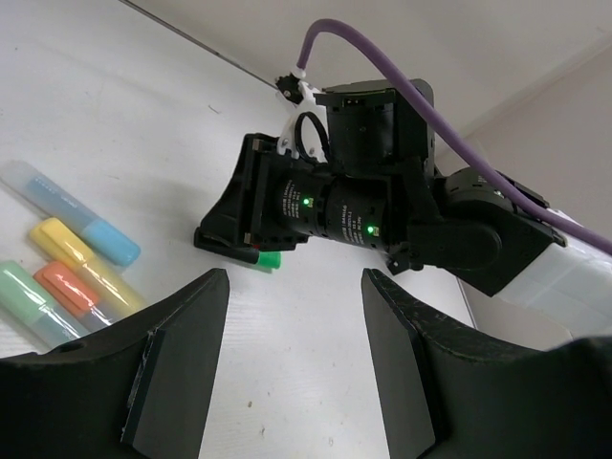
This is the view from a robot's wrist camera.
Relative to the hand, does the yellow marker seen at (x=55, y=239) fall on the left or right? Tell me briefly.
Answer: Left, no doubt.
Whether the green cap seen at (x=24, y=296) is to the gripper's right. (yes/no)
Answer: No.
How much more forward travel do the fingers need to be level with the green cap seen at (x=24, y=296)? Tell me briefly.
Answer: Close to 1.8 in.
how far do I still have to push forward to be even with the yellow marker seen at (x=55, y=239)
Tell me briefly.
Answer: 3.7 in more.
